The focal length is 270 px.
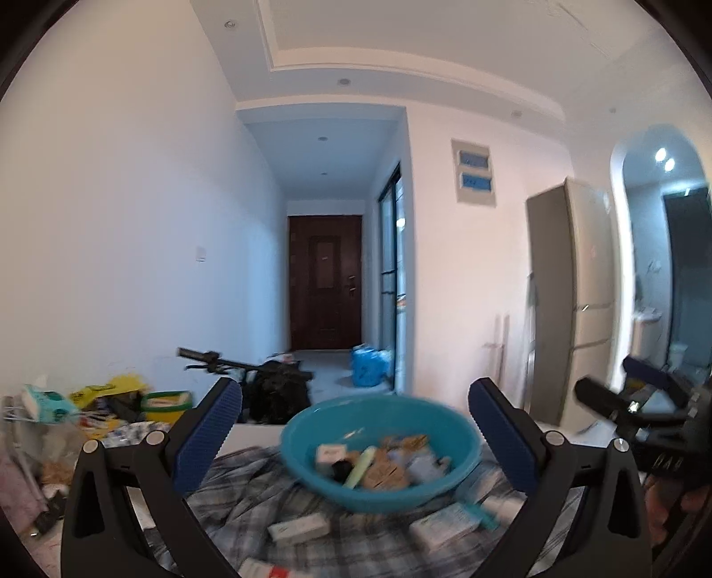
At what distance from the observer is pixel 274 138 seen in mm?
2171

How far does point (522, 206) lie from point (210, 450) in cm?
225.0

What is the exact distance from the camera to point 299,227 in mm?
4292

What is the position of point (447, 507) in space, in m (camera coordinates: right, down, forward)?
(0.142, 0.323, 0.319)

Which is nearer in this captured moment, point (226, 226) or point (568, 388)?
point (568, 388)

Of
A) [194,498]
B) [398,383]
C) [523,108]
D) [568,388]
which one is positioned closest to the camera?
[194,498]

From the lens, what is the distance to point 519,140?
1.698 m

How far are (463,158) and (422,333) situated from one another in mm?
1280

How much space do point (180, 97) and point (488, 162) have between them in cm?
201.6

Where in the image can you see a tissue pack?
(46, 402)

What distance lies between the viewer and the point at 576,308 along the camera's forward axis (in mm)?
1289

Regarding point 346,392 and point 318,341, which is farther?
point 318,341

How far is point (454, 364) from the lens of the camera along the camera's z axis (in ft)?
5.738

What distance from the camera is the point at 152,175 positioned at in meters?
0.792

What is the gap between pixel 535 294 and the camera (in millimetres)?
1727

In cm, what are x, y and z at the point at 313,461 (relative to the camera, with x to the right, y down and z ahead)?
(-7.8, 29.8, 43.8)

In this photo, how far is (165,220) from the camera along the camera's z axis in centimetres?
95.1

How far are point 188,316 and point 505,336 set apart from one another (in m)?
1.934
